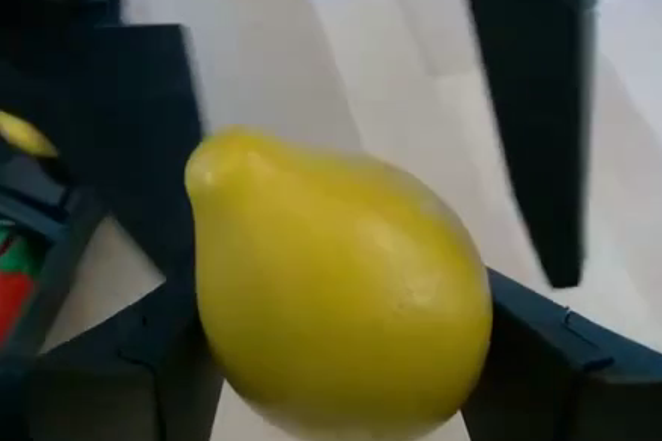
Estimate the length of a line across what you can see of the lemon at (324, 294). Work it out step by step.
Physical size: about 4.7 cm
Opposite edges: (196, 266), (489, 331)
Apparent size = sqrt((489 - 196)^2 + (331 - 266)^2) = 300 px
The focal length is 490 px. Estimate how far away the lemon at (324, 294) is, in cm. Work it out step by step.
Distance from the camera = focal length * physical size / apparent size = 490 * 4.7 / 300 = 7.7 cm
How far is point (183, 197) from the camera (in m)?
0.116
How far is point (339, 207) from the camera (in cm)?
7.6
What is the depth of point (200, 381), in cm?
7.5
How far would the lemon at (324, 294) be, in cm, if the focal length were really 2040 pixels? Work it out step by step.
Distance from the camera = focal length * physical size / apparent size = 2040 * 4.7 / 300 = 32.0 cm
